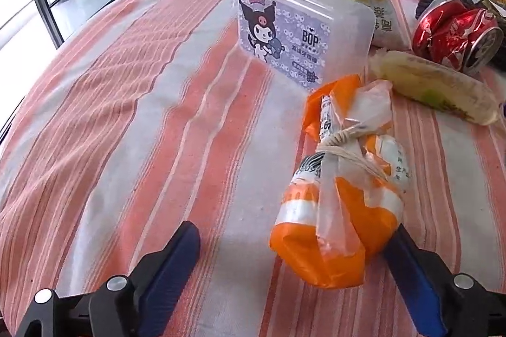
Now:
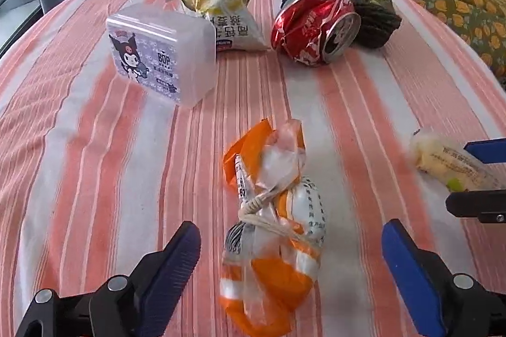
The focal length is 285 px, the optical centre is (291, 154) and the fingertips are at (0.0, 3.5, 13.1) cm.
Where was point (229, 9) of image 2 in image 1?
out of view
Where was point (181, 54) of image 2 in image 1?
[334, 37]
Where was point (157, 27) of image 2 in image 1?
out of view
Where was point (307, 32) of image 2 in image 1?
[450, 40]
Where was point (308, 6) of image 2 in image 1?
[453, 11]
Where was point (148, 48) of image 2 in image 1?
[291, 22]
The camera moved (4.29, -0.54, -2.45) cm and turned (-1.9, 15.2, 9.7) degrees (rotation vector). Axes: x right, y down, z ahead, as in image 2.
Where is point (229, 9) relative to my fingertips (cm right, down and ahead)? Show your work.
In image 1: out of view, so can't triangulate
Depth ≈ 21.2 cm
Right of the camera ≈ -5.2 cm
Down from the camera ≈ -12.0 cm
From the fingertips = (right, down, depth) - fingertips = (-5.2, -12.0, 21.2) - (0.0, 3.5, 13.1) = (-5.2, -15.5, 8.1) cm
Between the fingers? no
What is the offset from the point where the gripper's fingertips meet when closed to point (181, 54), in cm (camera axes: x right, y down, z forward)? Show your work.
In image 1: (334, 37)
Lens distortion: too large to triangulate
Depth ≈ 16.0 cm
Right of the camera ≈ -6.8 cm
Down from the camera ≈ -6.2 cm
From the fingertips = (right, down, depth) - fingertips = (-6.8, -6.2, 16.0) - (0.0, 3.5, 13.1) = (-6.8, -9.7, 2.9) cm
Between the fingers? no
